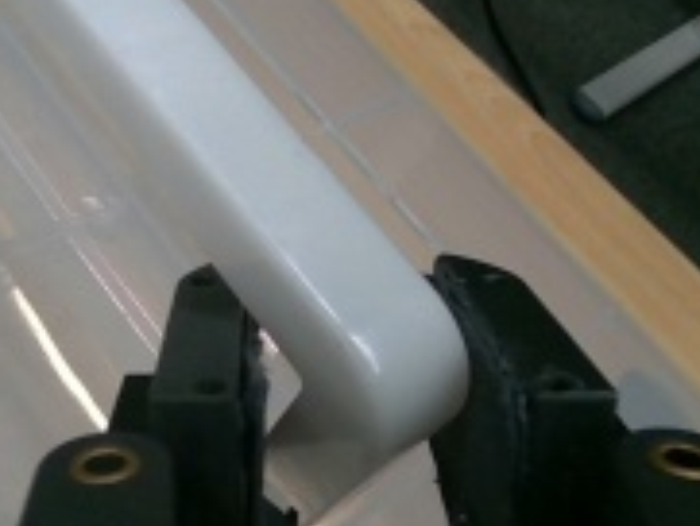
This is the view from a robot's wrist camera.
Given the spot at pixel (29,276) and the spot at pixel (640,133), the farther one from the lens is the spot at pixel (640,133).
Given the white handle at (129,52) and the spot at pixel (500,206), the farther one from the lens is the spot at pixel (500,206).
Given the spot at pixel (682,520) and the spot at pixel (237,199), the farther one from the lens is the spot at pixel (237,199).
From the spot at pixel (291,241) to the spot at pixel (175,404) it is 2 centimeters.
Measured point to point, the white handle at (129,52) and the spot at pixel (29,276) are 25 centimeters apart.
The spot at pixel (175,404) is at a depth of 7 centimeters.
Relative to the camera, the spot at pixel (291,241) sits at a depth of 9 centimeters.
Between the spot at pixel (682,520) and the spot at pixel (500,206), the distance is 36 centimeters.
